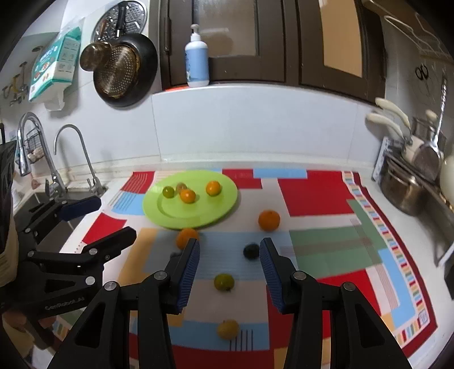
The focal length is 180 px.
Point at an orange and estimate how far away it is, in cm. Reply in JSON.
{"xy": [268, 218], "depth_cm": 30.5}
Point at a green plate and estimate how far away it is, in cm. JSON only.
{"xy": [169, 213], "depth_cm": 35.7}
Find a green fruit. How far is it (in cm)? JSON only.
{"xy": [167, 191], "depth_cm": 39.2}
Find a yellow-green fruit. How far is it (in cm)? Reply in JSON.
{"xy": [229, 328], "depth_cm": 15.9}
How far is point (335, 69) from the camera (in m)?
0.355
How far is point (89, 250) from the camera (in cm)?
9.5
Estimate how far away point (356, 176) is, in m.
0.446
